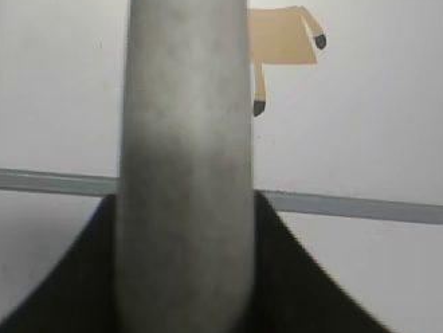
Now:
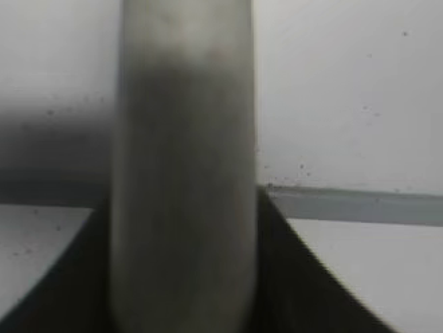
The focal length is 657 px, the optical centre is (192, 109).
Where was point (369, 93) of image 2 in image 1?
[333, 138]
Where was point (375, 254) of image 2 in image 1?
[337, 235]
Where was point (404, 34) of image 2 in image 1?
[352, 106]
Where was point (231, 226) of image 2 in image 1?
moved
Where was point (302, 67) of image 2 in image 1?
[296, 123]
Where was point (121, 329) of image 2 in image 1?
on the gripper
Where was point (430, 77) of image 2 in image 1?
[366, 130]
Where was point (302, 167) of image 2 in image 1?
[296, 180]
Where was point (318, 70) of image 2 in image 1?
[305, 125]
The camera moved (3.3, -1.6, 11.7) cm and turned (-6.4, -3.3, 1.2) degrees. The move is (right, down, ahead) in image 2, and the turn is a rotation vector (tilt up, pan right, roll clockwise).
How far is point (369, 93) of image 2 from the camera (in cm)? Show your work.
Match in image 1: (333, 138)
Lens distortion: small
Without the rotation = (333, 138) rotated by (6.4, 3.3, -1.2) degrees = (373, 61)
Shift in y = 61 - 93 = -32 px
Pixels from centre = 61 - 109 = -48 px
Depth = (focal length * move down - pixels from centre * move ahead) / shift = (657 * (-1.6) - (-48) * 11.7) / (-32) = (-1051.2 - (-561.6)) / (-32) = -489.6 / (-32) = 15.3 cm
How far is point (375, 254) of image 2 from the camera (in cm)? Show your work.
Match in image 1: (337, 235)
Lens distortion: small
Without the rotation = (337, 235) rotated by (6.4, 3.3, -1.2) degrees = (377, 158)
Shift in y = 158 - 254 = -96 px
Pixels from centre = 158 - 109 = 49 px
Depth = (focal length * move down - pixels from centre * move ahead) / shift = (657 * (-1.6) - 49 * 11.7) / (-96) = (-1051.2 - 573.3) / (-96) = -1624.5 / (-96) = 16.9 cm
